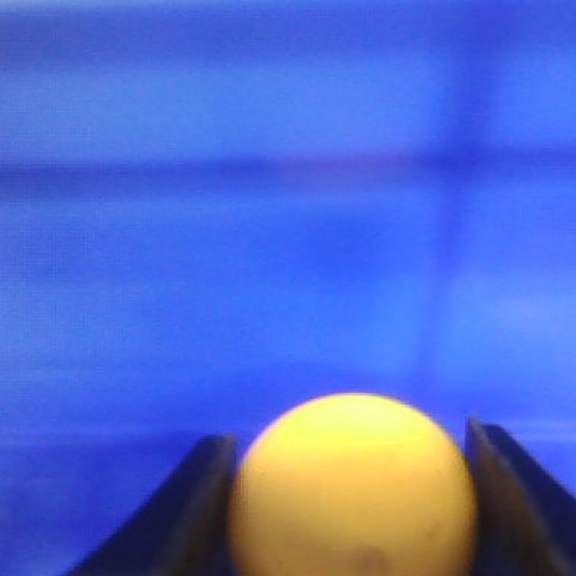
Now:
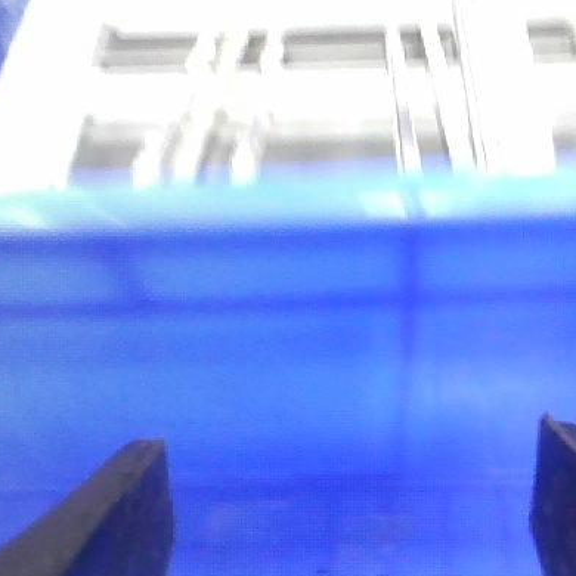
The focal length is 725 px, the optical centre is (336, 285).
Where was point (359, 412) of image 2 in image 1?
[367, 351]
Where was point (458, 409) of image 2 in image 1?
[516, 346]
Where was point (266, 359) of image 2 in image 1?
[216, 272]
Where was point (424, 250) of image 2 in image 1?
[500, 55]
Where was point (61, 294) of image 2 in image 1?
out of view
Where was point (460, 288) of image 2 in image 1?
[555, 141]
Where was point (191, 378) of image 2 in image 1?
[101, 302]
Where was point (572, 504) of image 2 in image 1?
on the gripper
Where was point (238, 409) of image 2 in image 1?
[184, 347]
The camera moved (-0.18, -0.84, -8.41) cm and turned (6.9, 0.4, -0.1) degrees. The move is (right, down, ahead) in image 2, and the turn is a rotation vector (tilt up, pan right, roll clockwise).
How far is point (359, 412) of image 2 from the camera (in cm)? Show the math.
Match in image 1: (367, 351)
Lens distortion: small
Corrected for the turn = (367, 351) rotated by (-6.9, -0.4, 0.1) degrees = (362, 440)
Shift in y = 440 - 412 = 28 px
Pixels from centre = 440 - 285 = 155 px
Depth = (focal length × move down - pixels from centre × move ahead) / shift = (725 × (-0.84) - 155 × (-8.41)) / 28 = (-609 - (-1303.55)) / 28 = 694.55 / 28 = 24.8 cm
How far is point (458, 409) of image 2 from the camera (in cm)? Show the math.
Match in image 1: (516, 346)
Lens distortion: small
Corrected for the turn = (516, 346) rotated by (-6.9, -0.4, 0.1) degrees = (514, 435)
Shift in x = 514 - 458 = 56 px
Pixels from centre = 514 - 336 = 178 px
Depth = (focal length × move right - pixels from centre × move ahead) / shift = (725 × (-0.18) - 178 × (-8.41)) / 56 = (-130.5 - (-1496.98)) / 56 = 1366.48 / 56 = 24.4 cm
